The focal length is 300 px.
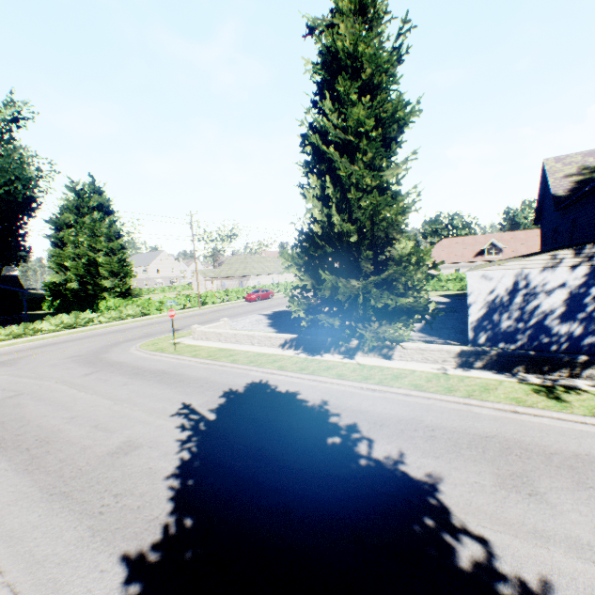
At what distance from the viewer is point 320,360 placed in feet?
43.1

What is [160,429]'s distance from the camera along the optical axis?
8.31 metres

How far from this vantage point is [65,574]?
171 inches

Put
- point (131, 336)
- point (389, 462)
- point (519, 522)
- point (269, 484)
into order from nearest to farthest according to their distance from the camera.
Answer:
point (519, 522) → point (269, 484) → point (389, 462) → point (131, 336)

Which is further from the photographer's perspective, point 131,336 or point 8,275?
point 8,275

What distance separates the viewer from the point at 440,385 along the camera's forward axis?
9.64 metres

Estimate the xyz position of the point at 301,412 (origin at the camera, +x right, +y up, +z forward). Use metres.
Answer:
(0.11, -3.34, 8.73)

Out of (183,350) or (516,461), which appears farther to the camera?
(183,350)

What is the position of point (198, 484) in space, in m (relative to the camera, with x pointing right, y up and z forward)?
(-1.97, -3.73, 6.00)

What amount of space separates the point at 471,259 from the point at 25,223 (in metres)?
56.1

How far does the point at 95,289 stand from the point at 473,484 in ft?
159

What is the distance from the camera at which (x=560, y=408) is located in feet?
25.4

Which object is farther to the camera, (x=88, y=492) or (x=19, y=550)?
(x=88, y=492)

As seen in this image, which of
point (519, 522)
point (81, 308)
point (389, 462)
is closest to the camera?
point (519, 522)

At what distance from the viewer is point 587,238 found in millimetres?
14884

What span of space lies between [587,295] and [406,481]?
1169cm

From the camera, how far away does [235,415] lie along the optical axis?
8.77 meters

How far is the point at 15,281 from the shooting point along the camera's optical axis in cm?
3789

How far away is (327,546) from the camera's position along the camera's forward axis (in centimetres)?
447

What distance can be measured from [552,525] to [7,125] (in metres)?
42.3

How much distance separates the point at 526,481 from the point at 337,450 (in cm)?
353

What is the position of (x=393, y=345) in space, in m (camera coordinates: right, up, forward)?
(3.97, -1.99, 12.44)

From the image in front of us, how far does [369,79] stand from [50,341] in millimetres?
26536
